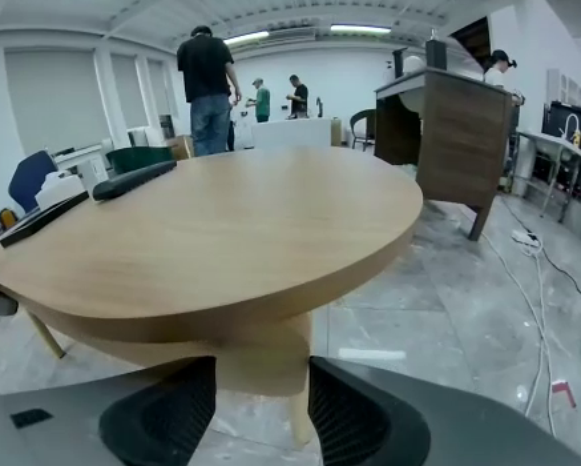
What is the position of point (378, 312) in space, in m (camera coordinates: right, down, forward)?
(0.275, 0.234, 0.567)

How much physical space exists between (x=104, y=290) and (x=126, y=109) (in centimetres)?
446.6

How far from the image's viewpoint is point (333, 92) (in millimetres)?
4323

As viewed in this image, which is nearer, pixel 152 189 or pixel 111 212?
pixel 111 212

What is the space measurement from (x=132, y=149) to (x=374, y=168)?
3150mm

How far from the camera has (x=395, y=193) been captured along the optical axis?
0.13 metres

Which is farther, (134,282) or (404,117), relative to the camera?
(404,117)

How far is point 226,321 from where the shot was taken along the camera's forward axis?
0.06 meters

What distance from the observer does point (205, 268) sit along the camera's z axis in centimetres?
6.9

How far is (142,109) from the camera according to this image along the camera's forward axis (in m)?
3.04

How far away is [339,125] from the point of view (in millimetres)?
4489

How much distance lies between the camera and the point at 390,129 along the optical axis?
1326mm

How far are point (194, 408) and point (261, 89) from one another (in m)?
5.07

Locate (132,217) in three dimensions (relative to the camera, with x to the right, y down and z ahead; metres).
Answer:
(-0.120, -0.015, 0.126)

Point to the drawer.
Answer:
(263, 372)

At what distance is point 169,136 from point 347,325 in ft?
16.90

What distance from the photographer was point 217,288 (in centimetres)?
5.9

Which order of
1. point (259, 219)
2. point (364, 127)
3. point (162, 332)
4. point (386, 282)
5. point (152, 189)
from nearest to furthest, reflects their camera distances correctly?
point (162, 332), point (259, 219), point (152, 189), point (386, 282), point (364, 127)
